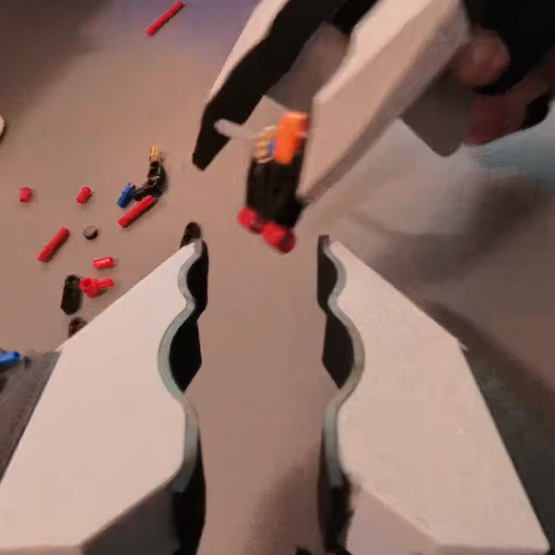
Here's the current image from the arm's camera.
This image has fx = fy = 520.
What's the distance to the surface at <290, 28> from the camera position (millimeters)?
Looks like 190 millimeters.
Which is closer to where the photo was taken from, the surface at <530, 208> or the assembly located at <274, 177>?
The assembly located at <274, 177> is closest.
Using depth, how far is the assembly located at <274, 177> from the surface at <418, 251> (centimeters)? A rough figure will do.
Best guess: 11 centimeters.
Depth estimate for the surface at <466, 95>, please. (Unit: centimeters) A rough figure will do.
The surface at <466, 95> sits about 17 centimeters away.
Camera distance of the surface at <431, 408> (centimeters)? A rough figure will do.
I'd estimate 8 centimeters.
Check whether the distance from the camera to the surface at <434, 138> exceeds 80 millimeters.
Yes.
